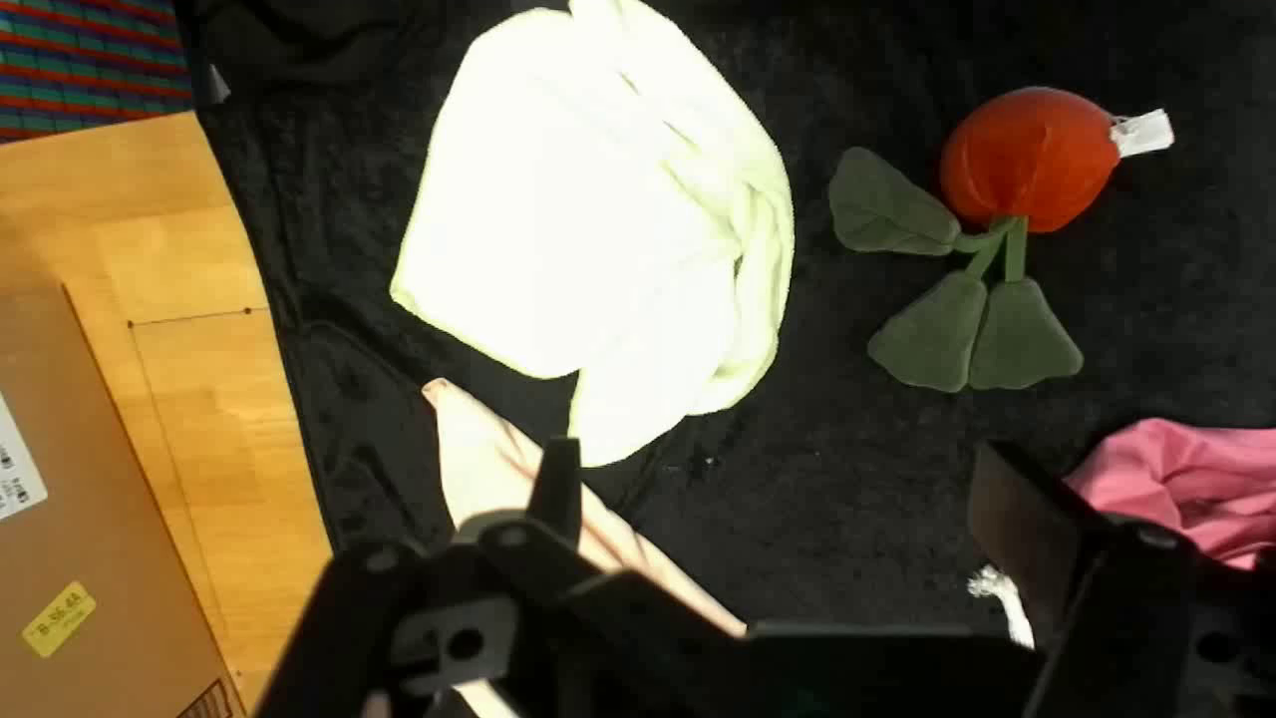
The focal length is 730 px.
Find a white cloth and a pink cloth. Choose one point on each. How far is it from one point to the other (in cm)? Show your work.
White cloth: pixel (595, 257), depth ≈ 46.3 cm
Pink cloth: pixel (1176, 475), depth ≈ 45.1 cm
Offset in the image plane ≈ 38.4 cm
Depth offset = 46.3 − 45.1 = 1.2 cm
Distance = √(offset in the image plane² + depth offset²) = √(38.4² + 1.2²) = 38.4 cm
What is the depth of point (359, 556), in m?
0.11
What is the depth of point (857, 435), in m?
0.49
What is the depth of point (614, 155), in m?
0.46
